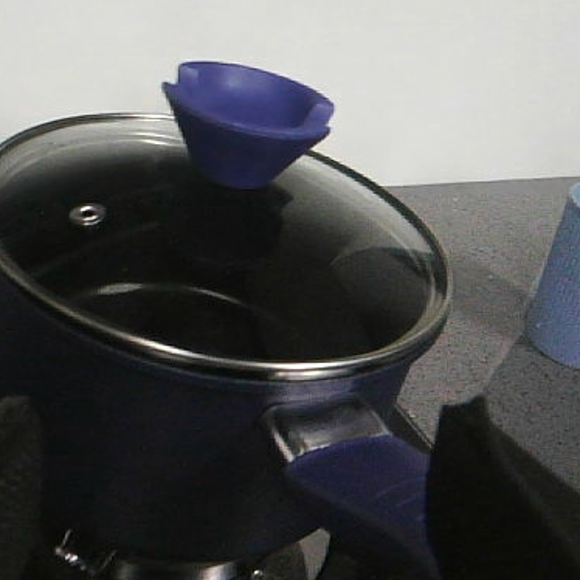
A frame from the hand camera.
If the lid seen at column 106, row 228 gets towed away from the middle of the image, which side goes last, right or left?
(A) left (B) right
(B)
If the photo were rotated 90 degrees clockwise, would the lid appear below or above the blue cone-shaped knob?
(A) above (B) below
(A)
